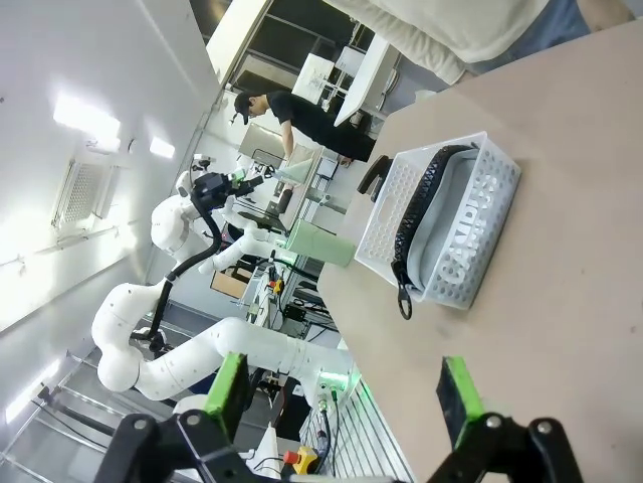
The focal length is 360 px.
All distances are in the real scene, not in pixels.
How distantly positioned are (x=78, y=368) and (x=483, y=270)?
460.7 cm

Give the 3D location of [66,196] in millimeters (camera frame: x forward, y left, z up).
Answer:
(2560, 2195, 446)

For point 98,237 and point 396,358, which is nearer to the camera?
point 396,358

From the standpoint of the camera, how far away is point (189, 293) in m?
4.81

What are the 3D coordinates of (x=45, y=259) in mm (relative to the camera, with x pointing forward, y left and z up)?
(2526, 2418, -91)

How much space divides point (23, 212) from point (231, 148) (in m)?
3.53

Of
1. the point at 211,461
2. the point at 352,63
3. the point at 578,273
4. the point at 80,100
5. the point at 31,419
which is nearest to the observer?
the point at 211,461

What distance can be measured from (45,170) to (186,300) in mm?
3004

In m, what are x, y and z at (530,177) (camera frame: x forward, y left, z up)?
(0.371, -0.244, 0.083)

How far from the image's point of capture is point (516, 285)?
346mm

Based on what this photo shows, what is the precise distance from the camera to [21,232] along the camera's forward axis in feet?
6.77

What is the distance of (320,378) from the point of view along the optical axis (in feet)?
3.12

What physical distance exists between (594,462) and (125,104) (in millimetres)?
3741

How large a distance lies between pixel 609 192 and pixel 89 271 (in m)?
4.31

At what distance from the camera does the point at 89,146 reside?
103.11 inches

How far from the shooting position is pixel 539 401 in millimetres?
263

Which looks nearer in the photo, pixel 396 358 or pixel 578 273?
pixel 578 273

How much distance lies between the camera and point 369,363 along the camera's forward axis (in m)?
0.61

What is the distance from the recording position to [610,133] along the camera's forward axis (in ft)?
0.86

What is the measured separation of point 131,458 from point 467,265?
1.295ft

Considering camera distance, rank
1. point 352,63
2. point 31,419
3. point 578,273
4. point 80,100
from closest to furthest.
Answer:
point 578,273 < point 80,100 < point 31,419 < point 352,63

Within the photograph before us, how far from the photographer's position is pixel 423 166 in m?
0.63

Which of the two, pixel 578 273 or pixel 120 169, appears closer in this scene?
pixel 578 273
